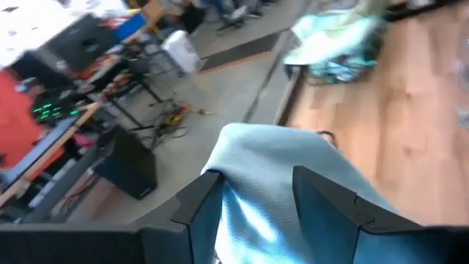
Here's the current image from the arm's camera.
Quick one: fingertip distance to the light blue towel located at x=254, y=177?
Around 0.006 m

